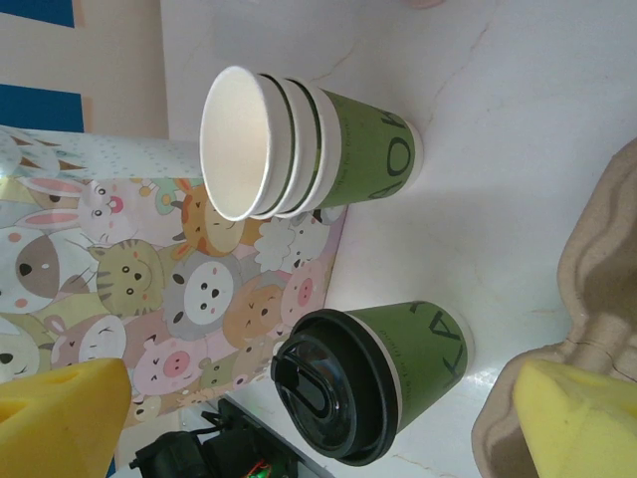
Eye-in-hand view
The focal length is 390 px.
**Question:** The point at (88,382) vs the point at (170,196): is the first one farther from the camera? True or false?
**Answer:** False

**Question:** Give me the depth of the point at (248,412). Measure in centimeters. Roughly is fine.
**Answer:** 56 centimetres

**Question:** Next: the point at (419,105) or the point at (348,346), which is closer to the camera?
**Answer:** The point at (348,346)

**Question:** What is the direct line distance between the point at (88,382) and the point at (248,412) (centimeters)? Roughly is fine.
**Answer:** 53 centimetres

